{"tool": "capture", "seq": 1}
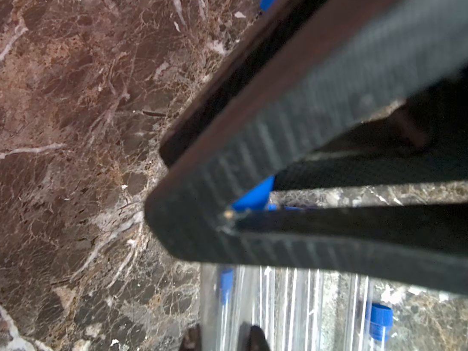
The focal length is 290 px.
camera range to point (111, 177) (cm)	20.2
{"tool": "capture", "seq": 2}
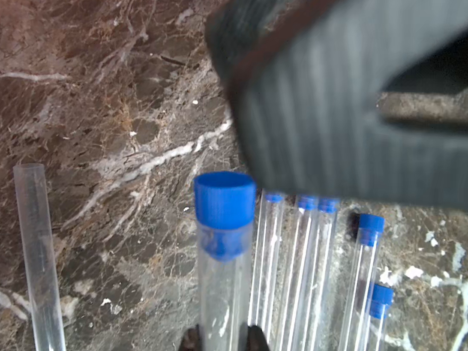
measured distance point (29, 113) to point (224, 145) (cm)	12.3
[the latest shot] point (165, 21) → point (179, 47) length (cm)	1.9
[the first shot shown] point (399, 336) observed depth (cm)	21.4
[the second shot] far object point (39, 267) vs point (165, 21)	point (165, 21)
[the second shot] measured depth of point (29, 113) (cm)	17.0
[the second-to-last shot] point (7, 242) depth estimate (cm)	18.9
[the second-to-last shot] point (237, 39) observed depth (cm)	22.5
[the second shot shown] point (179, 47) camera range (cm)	19.8
